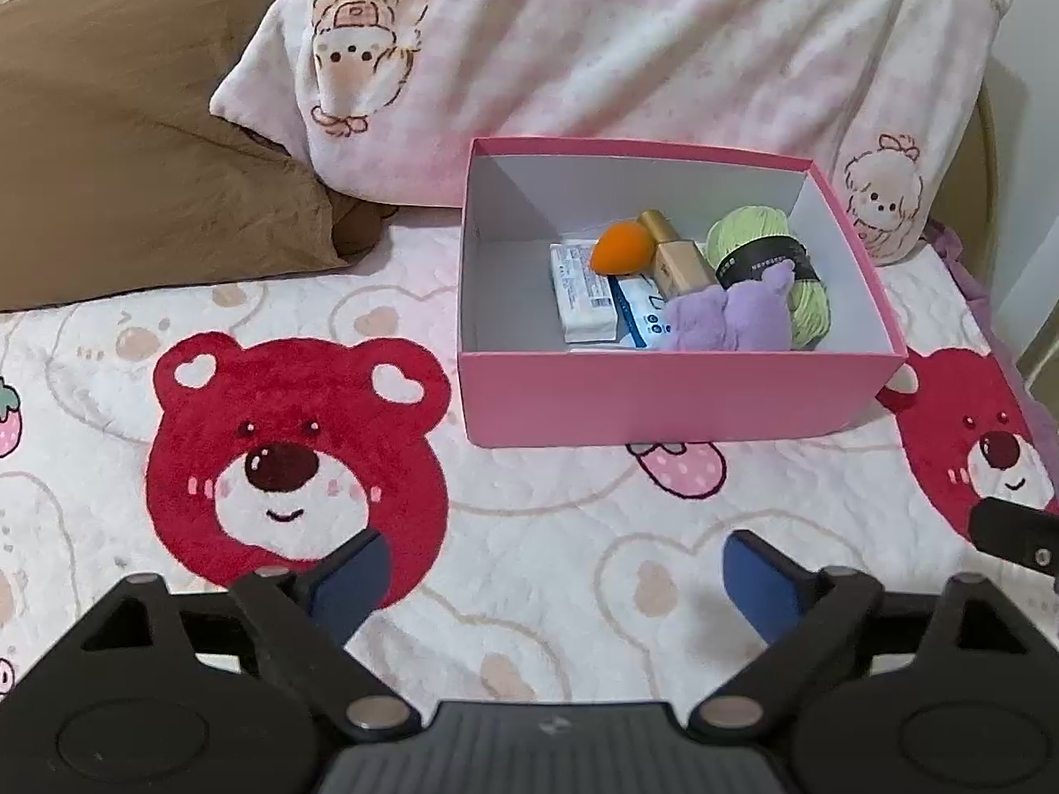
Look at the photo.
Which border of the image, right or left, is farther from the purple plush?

Left

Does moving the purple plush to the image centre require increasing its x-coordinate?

No

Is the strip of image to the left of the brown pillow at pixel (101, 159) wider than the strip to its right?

No

